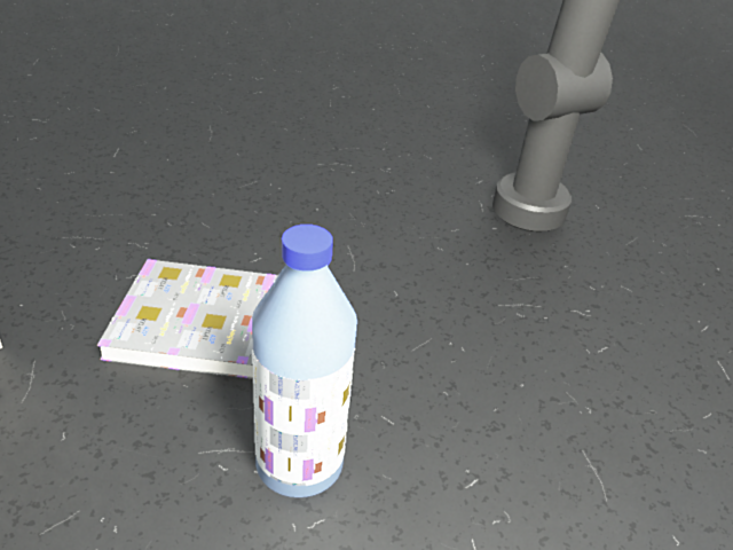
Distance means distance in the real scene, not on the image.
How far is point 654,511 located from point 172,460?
1.247ft

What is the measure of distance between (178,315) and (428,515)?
0.292 metres

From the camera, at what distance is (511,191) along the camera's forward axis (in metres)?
0.838

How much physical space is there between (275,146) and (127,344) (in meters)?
0.430

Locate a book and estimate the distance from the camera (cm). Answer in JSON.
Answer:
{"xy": [188, 319], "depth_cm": 63.8}

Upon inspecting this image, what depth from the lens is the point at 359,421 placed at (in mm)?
583

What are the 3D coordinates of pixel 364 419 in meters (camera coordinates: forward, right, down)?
(0.584, -0.002, 0.124)

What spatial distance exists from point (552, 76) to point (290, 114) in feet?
1.454

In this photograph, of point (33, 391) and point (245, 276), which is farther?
point (245, 276)

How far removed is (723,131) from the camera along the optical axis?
1.120 meters

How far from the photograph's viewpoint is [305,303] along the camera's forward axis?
421mm

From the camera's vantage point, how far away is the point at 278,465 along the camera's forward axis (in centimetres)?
50.1

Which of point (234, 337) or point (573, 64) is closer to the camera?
point (234, 337)

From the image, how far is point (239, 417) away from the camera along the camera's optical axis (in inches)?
22.66

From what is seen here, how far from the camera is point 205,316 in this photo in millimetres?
643

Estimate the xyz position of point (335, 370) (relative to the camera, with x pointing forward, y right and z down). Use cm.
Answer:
(44.7, -2.1, 6.2)

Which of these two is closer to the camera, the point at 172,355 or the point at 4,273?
the point at 172,355

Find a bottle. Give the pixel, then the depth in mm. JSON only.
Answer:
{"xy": [302, 369], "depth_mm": 435}

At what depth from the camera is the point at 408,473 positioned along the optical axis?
1.788 ft
